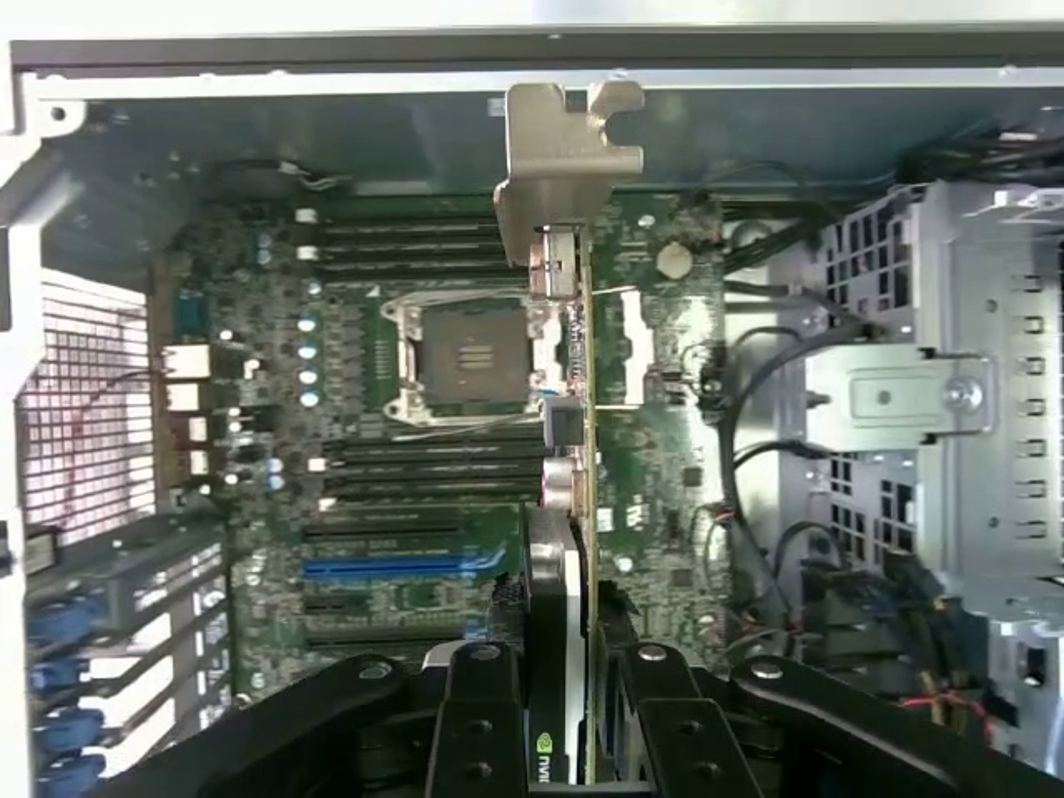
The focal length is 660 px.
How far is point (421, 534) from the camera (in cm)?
36.9
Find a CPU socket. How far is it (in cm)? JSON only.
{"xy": [477, 349], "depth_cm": 36.7}
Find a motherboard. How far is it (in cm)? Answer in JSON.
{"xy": [356, 406], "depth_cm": 36.3}
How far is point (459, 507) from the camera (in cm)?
36.9
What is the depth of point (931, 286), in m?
0.298
